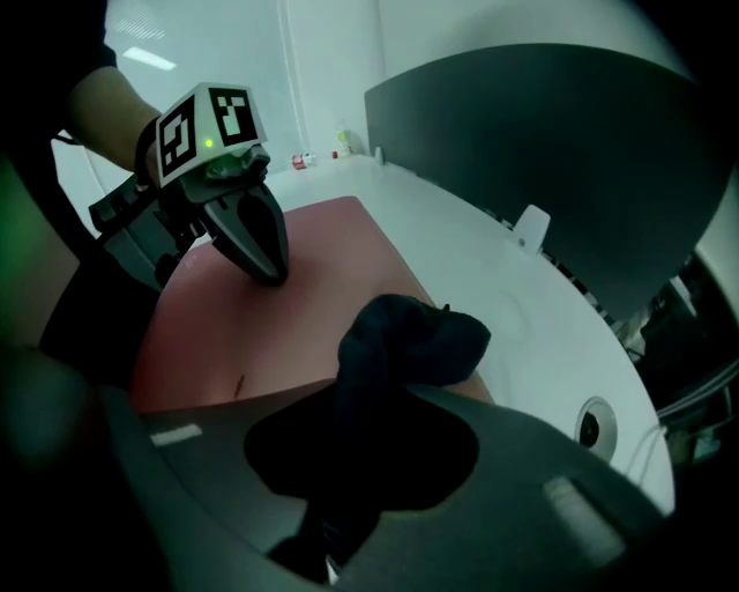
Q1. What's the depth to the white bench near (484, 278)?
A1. Around 16 centimeters

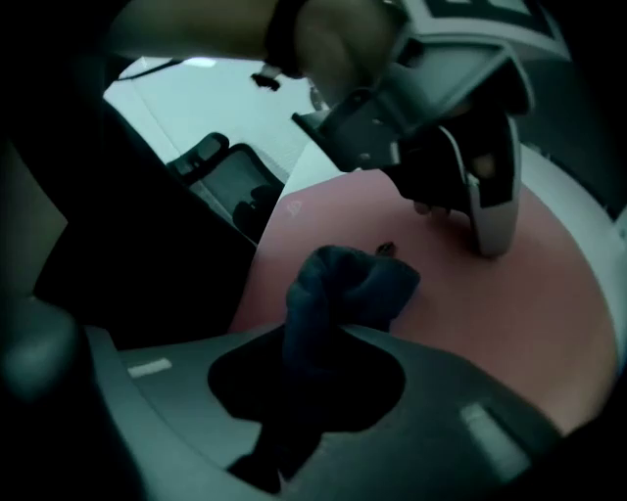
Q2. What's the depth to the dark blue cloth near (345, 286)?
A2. Around 10 centimeters

